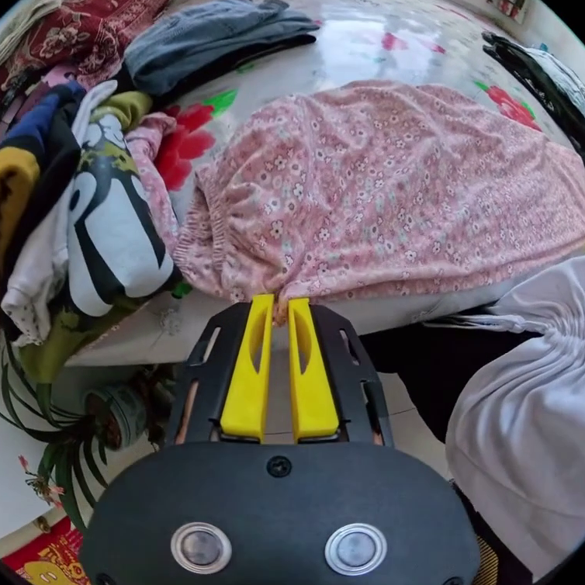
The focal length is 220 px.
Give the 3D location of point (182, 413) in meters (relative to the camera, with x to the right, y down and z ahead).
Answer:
(-0.036, 0.040, 0.060)

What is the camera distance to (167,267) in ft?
0.490

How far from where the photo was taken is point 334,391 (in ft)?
0.234

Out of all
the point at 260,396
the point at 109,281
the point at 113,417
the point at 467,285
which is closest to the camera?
the point at 260,396

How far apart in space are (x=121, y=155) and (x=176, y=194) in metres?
0.088

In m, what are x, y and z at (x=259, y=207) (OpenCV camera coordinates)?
(-0.022, -0.058, 0.141)

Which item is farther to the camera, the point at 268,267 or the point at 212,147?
the point at 212,147

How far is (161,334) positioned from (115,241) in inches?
4.75

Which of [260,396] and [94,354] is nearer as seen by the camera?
[260,396]

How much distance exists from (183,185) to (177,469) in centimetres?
26.5

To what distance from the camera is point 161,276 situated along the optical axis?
0.145m

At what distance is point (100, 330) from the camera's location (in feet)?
0.511

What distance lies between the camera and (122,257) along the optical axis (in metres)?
0.117

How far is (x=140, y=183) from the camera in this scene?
5.97 inches

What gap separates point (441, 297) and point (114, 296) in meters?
0.276

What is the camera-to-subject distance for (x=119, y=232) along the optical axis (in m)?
0.119

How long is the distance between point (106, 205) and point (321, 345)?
0.170 meters

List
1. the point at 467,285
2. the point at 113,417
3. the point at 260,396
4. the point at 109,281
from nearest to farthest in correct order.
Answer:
the point at 260,396 → the point at 109,281 → the point at 467,285 → the point at 113,417

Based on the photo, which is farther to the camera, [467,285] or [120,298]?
[467,285]

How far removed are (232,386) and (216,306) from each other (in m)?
0.140

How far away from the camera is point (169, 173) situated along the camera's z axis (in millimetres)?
221

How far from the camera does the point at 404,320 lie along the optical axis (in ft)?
0.654

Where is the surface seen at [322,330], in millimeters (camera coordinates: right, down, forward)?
(13, 17, 96)
